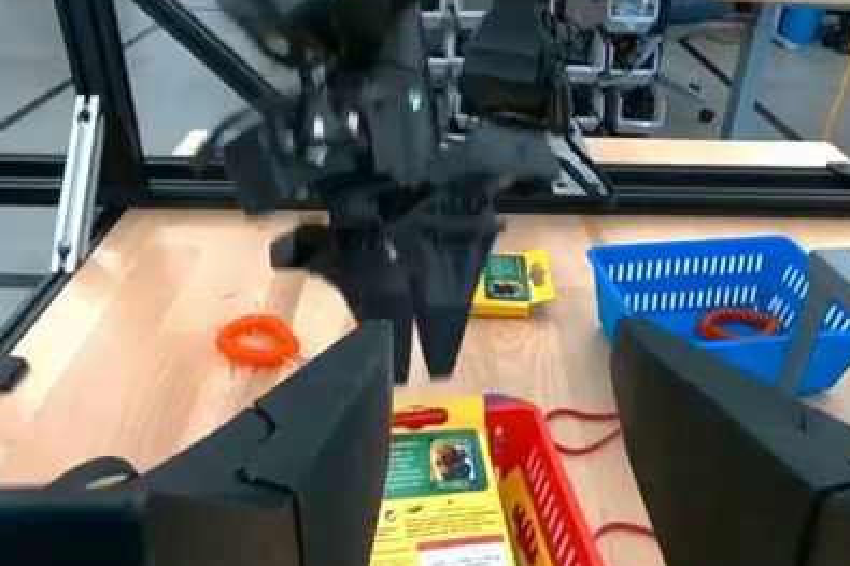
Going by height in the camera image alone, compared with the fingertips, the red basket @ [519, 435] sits lower.
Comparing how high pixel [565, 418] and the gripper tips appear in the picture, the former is lower.
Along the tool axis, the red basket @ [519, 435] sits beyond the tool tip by 186 millimeters.
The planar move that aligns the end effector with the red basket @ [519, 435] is 31 millimeters right and 159 millimeters down.
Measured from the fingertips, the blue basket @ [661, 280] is 413 millimeters away.
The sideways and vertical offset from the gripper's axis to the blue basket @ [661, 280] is 150 millimeters right and 154 millimeters down.
